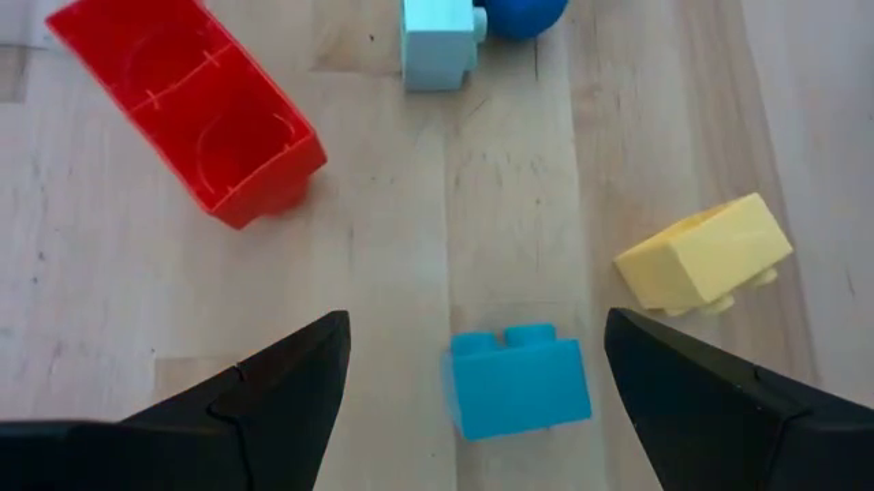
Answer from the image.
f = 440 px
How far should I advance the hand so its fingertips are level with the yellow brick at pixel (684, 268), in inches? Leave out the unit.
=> 0.4
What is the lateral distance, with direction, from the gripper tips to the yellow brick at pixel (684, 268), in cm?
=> 5.4 right
